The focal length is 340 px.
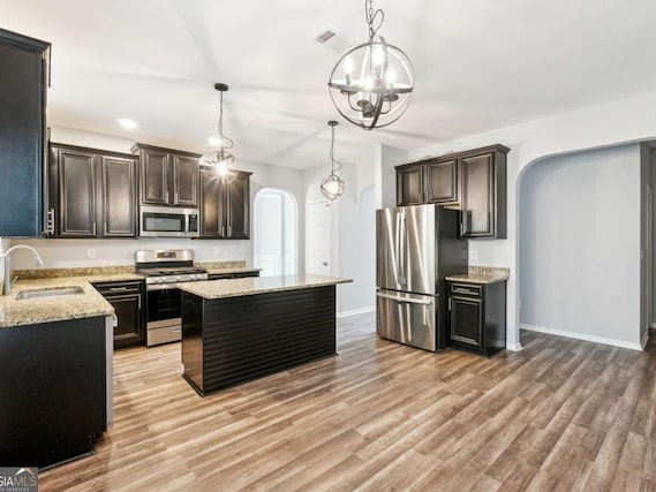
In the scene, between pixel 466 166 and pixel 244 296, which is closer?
pixel 244 296

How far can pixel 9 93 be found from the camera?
1.84 meters

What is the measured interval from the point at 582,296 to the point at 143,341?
5887 millimetres

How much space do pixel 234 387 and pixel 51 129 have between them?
13.0 feet

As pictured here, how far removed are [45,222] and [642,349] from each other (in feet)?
19.9

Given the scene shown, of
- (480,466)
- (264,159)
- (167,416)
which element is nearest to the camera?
(480,466)

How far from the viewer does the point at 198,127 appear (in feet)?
14.5

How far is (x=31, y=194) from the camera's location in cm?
188

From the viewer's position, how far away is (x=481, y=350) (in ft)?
13.0

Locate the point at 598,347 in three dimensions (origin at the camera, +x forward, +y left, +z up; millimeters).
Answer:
(4239, -3420, -1280)

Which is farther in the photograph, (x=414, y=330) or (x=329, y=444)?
(x=414, y=330)

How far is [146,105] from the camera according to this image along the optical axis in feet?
12.2

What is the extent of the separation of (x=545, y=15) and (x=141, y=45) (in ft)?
9.30

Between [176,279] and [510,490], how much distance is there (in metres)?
4.17

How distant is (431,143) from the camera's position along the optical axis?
5.04m

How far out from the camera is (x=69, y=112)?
3905mm

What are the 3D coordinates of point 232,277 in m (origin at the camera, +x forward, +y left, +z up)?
(5.19, 1.45, -0.47)

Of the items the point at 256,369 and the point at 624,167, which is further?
the point at 624,167

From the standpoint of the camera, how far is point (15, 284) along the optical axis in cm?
370

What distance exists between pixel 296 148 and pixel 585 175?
4.06 m

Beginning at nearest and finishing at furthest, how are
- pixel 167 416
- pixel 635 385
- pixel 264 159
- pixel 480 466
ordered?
pixel 480 466 → pixel 167 416 → pixel 635 385 → pixel 264 159

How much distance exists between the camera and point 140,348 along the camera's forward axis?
4359mm

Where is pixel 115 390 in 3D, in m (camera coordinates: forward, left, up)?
(3.12, 1.92, -1.31)
